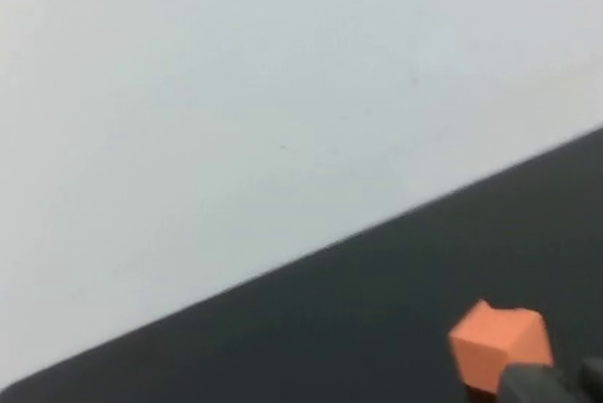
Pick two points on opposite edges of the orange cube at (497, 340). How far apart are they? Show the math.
Actual size ≈ 5.8 cm
Edges: (456, 362), (542, 318)
Size in pixels = √((542 − 456)² + (362 − 318)²) = 97 px
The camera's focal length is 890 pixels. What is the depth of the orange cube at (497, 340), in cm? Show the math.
Depth = focal length × actual size ÷ size in pixels = 890 × 5.8 ÷ 97 = 53.2 cm
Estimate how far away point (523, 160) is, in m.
0.807
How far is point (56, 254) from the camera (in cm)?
74.4
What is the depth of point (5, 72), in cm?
67.3
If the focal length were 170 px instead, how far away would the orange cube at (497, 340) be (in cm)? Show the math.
Depth = focal length × actual size ÷ size in pixels = 170 × 5.8 ÷ 97 = 10.2 cm
